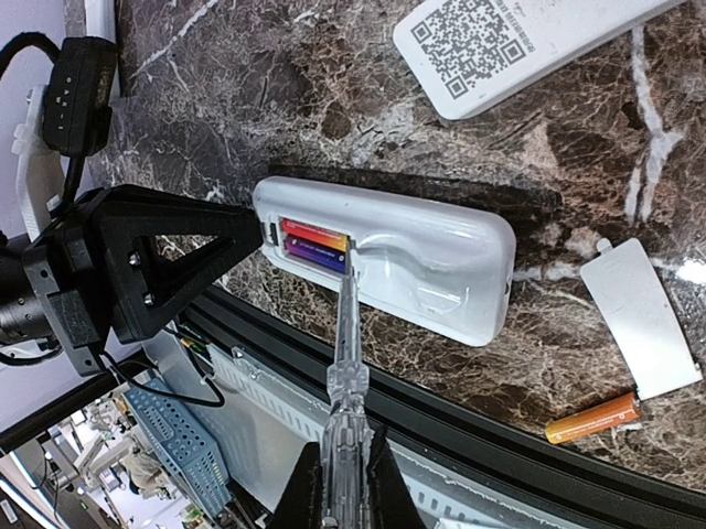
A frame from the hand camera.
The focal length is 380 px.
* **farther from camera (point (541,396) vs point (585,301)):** point (541,396)
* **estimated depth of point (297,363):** 25.9 cm
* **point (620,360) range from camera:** 11.0 cm
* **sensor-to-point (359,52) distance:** 13.2 cm
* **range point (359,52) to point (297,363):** 20.2 cm
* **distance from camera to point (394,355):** 19.0 cm
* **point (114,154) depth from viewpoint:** 36.2 cm
